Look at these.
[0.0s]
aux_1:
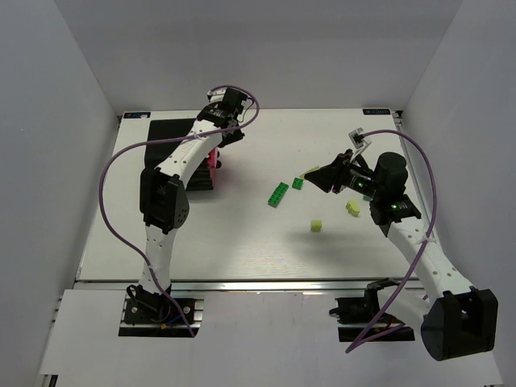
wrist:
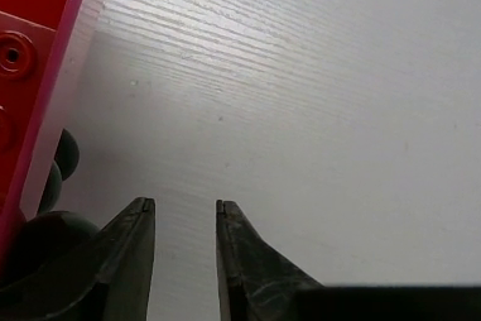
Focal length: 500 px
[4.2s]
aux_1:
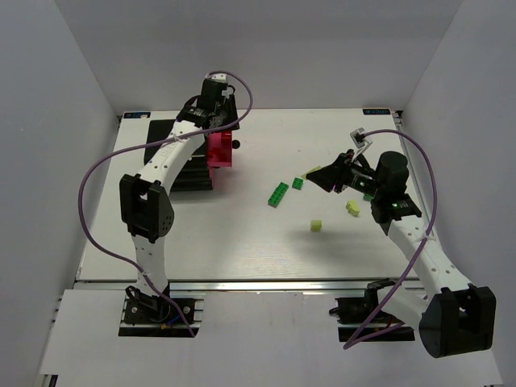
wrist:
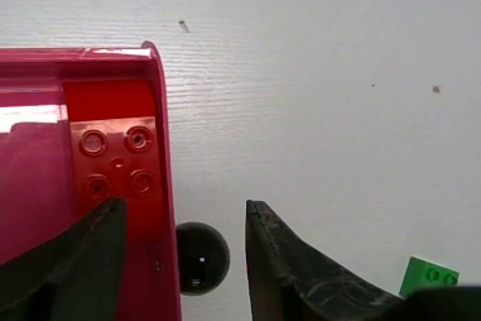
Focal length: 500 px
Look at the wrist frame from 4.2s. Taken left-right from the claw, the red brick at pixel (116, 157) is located 2.4 centimetres to the left.
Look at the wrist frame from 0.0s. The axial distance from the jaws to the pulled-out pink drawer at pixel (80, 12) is 0.7 centimetres.
